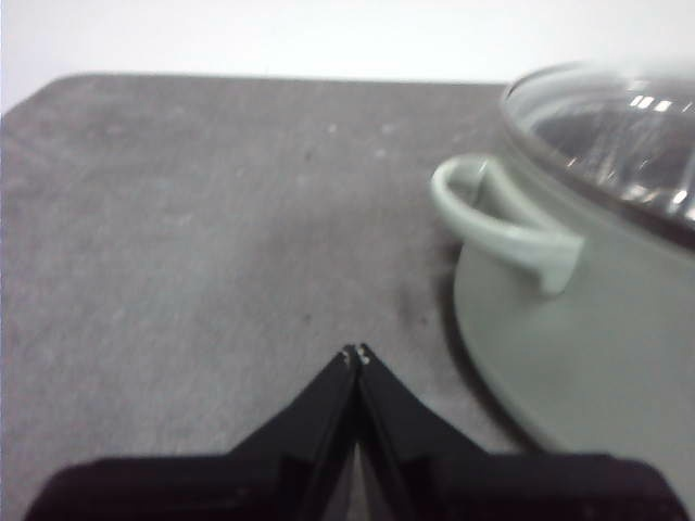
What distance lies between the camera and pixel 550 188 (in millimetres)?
178

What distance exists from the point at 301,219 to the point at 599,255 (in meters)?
0.273

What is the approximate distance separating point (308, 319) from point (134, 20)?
1.923ft

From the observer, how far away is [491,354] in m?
0.231

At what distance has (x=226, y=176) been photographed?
0.461 m

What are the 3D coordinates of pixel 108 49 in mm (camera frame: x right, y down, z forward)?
(-347, -297, 694)

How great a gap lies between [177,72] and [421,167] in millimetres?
434

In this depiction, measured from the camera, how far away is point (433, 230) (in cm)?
40.3

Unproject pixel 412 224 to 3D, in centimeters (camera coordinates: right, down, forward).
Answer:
(4.7, -3.1, 41.0)

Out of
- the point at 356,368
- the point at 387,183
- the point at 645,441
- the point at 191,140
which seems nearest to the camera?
the point at 356,368

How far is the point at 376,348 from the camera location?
0.294 metres

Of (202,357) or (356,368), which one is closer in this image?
(356,368)

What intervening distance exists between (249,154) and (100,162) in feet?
0.453

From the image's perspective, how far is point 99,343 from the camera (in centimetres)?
28.6

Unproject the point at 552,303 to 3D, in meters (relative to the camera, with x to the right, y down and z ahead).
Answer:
(0.074, 0.016, 0.187)

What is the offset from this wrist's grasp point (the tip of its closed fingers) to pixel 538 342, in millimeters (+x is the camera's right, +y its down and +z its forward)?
(74, 6, 68)

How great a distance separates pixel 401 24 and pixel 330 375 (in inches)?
28.13

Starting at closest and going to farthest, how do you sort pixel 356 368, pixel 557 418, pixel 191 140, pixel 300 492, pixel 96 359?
1. pixel 300 492
2. pixel 356 368
3. pixel 557 418
4. pixel 96 359
5. pixel 191 140

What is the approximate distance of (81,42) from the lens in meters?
0.686

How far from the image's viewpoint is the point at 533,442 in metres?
0.240

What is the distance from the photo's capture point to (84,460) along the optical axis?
0.750 ft

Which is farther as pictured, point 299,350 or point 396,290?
point 396,290

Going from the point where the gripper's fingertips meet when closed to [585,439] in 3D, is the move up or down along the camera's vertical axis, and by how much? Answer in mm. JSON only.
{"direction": "down", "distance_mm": 42}

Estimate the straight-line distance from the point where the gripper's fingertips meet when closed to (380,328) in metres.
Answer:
0.177

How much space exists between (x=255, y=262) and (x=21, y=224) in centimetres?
18.8

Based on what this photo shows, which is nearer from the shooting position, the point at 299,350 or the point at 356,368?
the point at 356,368

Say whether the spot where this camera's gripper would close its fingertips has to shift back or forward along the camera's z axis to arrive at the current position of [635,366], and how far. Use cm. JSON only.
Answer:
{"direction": "forward", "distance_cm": 3.4}
